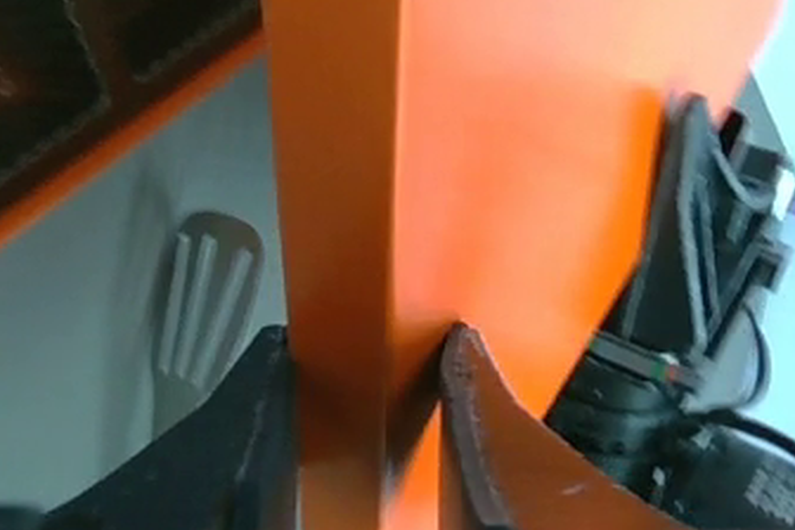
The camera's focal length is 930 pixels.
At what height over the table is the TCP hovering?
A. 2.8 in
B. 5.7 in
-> B. 5.7 in
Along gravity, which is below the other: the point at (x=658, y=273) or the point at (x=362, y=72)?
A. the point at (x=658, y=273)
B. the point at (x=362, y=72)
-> A. the point at (x=658, y=273)
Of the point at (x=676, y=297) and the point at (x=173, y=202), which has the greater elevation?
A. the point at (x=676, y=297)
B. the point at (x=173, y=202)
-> A. the point at (x=676, y=297)
